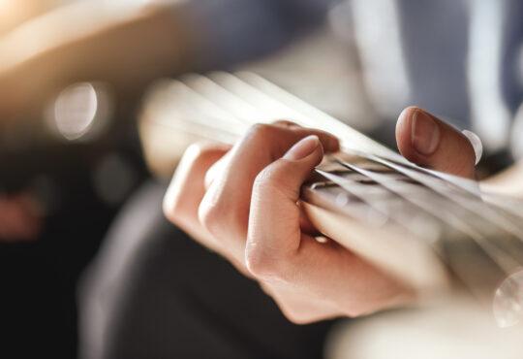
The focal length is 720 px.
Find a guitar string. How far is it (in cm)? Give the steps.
Position in the image: (444, 216)
Edges: (335, 158), (519, 265)
Size in the image = sqrt((519 - 335)^2 + (265 - 158)^2) = 213 px
Actual size: about 8.0 cm
Distance from the camera = focal length * actual size / size in the image = 720 * 8.0 / 213 = 27.0 cm
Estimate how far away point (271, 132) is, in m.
0.36
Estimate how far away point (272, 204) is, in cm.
31.9
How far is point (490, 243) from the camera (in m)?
0.27
